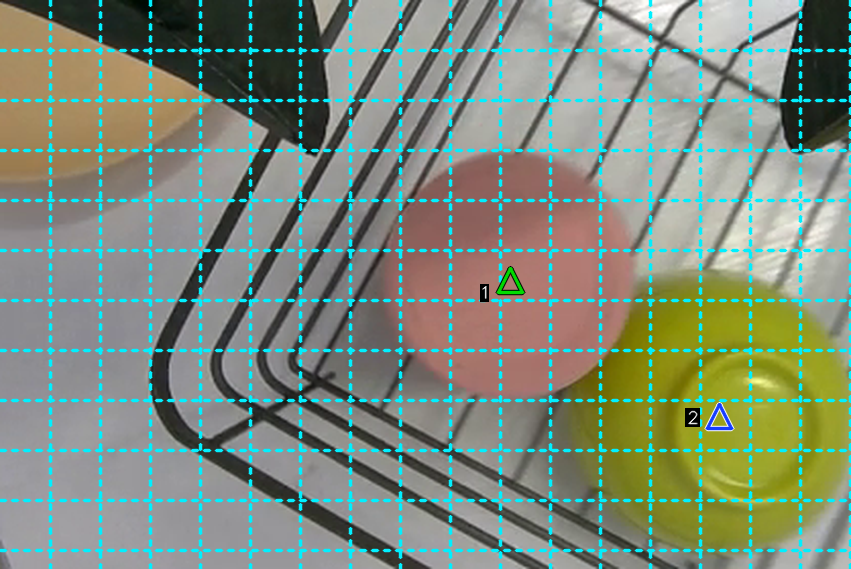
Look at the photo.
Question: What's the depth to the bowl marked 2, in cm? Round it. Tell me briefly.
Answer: The bowl marked 2 appears at a camera distance of 27 centimetres.

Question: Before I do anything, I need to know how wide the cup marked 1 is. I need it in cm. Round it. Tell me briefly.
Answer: The breadth of the cup marked 1 is about 6 centimetres.

